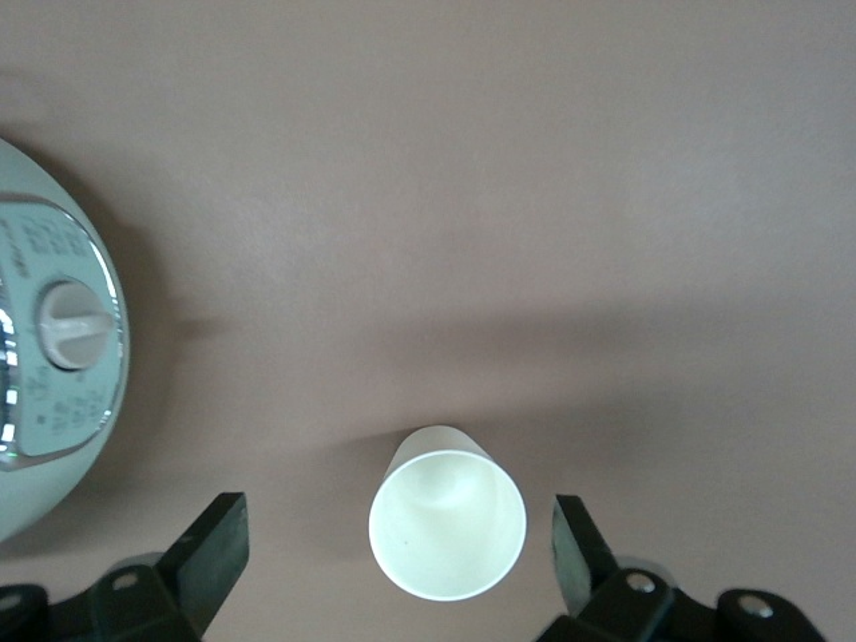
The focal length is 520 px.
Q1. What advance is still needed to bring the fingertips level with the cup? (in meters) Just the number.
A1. 0.151

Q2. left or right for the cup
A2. right

